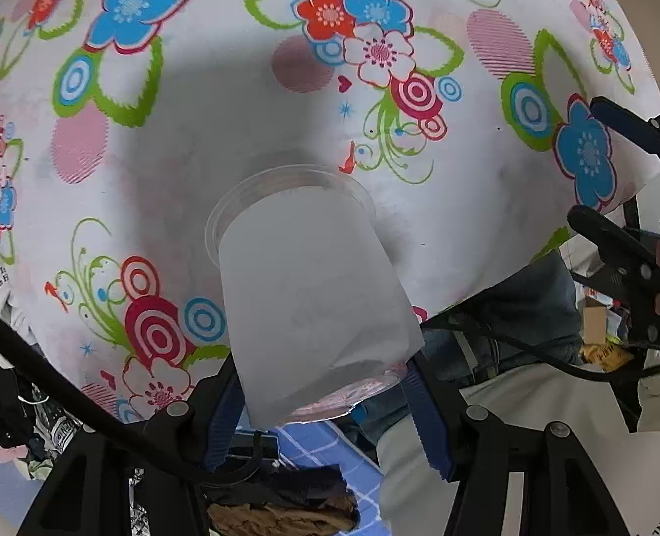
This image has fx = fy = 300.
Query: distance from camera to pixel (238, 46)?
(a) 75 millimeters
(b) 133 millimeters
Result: (b)
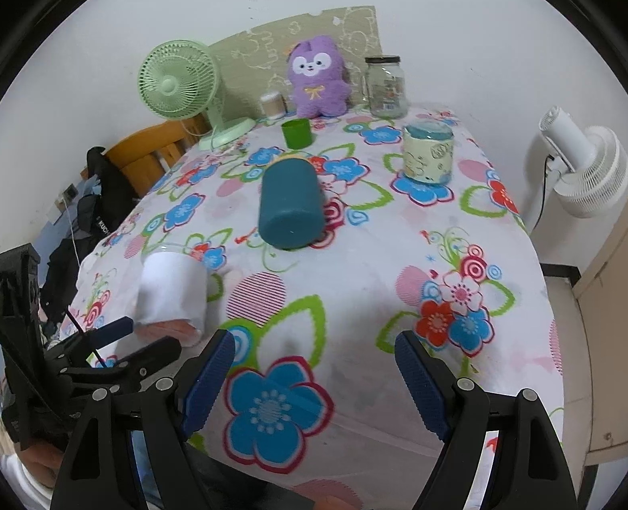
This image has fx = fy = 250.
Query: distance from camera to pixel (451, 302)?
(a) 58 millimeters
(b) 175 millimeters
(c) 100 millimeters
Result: (b)
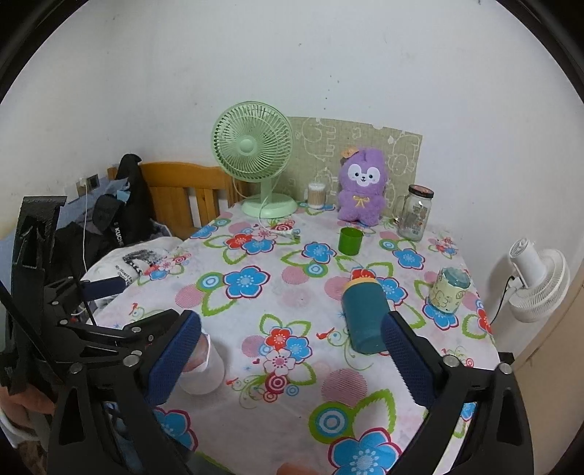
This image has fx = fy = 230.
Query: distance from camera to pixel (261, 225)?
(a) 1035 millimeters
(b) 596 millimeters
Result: (b)
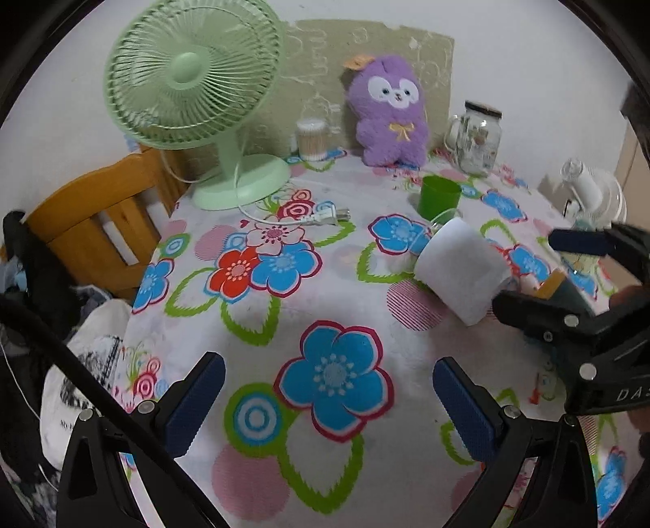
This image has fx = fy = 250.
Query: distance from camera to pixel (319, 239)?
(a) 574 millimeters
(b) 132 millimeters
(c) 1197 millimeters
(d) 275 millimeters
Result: (d)
